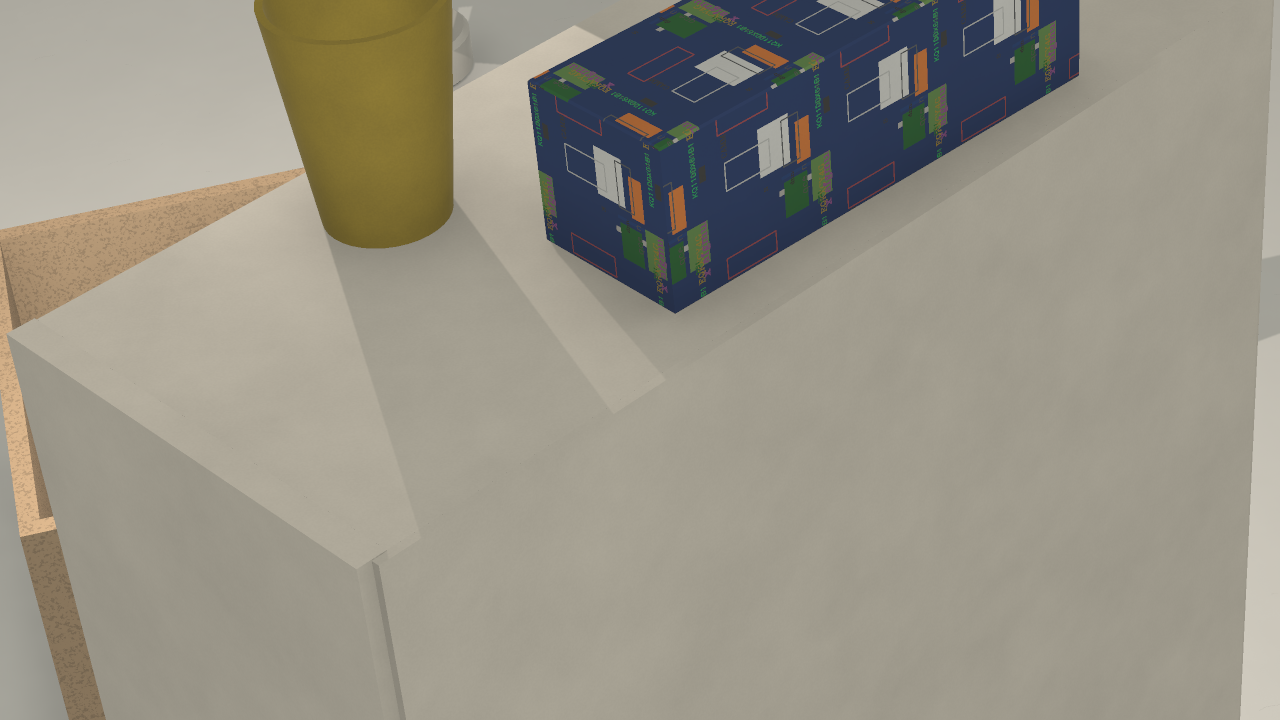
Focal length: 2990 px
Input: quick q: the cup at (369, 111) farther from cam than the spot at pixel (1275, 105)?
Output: No
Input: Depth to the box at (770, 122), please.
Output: 102 centimeters
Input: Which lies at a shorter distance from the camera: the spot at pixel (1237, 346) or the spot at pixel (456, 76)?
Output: The spot at pixel (1237, 346)
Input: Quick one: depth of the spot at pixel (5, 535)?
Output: 183 centimeters
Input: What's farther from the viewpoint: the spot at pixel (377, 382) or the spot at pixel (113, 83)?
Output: The spot at pixel (113, 83)
